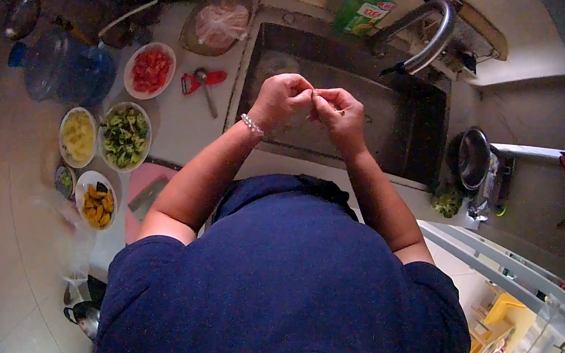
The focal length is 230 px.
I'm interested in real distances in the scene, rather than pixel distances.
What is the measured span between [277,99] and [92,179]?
0.634m

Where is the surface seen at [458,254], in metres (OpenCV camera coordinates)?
(0.958, 0.420, 0.899)

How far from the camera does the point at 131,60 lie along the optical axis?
0.495 m

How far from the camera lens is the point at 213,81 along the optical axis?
549 mm

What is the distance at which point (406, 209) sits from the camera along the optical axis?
33.8 cm

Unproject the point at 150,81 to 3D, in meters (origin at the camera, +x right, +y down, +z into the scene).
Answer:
(-0.367, -0.266, 0.518)

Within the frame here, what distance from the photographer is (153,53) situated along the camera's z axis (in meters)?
0.501

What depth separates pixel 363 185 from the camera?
13.68 inches

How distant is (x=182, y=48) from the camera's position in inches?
19.81

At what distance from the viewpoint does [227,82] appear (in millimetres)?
557

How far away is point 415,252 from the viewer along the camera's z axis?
294 mm

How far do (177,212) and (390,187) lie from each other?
0.331m

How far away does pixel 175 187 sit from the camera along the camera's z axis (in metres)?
0.298

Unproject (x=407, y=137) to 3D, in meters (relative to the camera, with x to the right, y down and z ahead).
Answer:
(0.494, -0.153, 0.792)
